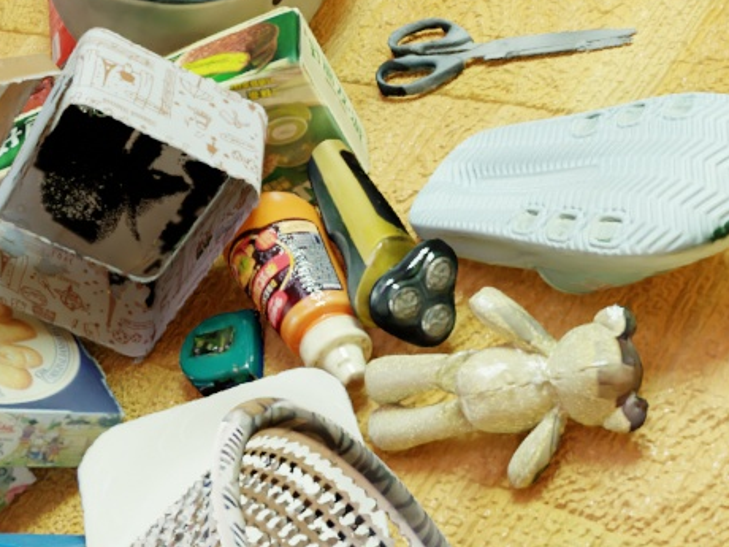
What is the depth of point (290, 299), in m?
0.84
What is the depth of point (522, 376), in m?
0.73
